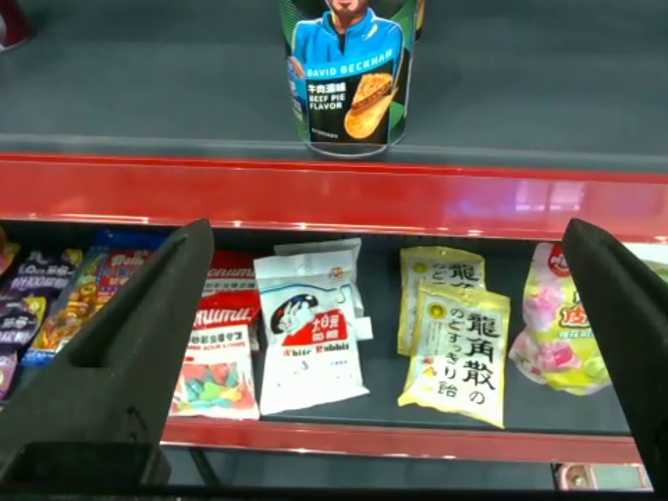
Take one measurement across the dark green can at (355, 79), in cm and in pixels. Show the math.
Real span: about 6.2 cm
Edge pixels: (288, 79), (409, 79)
Span in pixels = 409 - 288 = 121 px
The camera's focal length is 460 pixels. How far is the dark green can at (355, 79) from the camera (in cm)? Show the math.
Depth = focal length * real span / span in pixels = 460 * 6.2 / 121 = 23.6 cm
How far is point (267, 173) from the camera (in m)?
0.258
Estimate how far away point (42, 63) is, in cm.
34.5
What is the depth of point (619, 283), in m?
0.101
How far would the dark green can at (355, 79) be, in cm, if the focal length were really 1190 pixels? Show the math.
Depth = focal length * real span / span in pixels = 1190 * 6.2 / 121 = 61.0 cm
